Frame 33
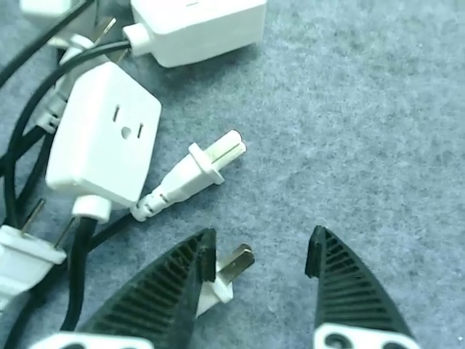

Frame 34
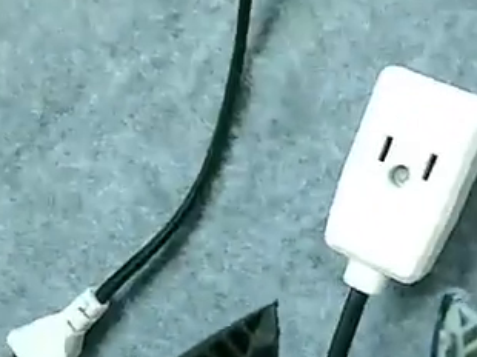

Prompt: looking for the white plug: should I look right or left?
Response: Right

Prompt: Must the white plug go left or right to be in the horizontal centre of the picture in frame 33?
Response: Right

